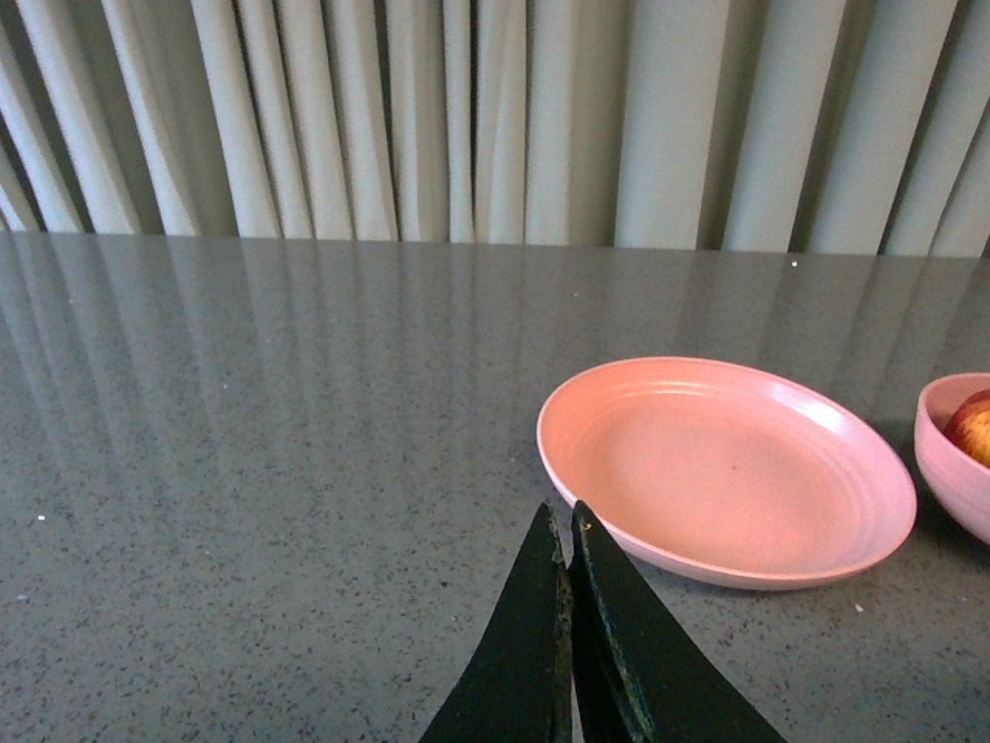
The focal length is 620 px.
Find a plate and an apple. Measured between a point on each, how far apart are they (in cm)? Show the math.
Plate: pixel (727, 472), depth: about 35.7 cm
Apple: pixel (967, 429), depth: about 31.8 cm
Offset across the image: about 11.4 cm
Depth offset = 35.7 - 31.8 = 3.9 cm
Distance = sqrt(offset across the image^2 + depth offset^2) = sqrt(11.4^2 + 3.9^2) = 12.0 cm
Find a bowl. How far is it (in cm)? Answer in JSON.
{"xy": [956, 479], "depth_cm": 29.1}
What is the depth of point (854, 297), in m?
0.61
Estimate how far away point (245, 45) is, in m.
0.65
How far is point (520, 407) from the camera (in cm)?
42.2
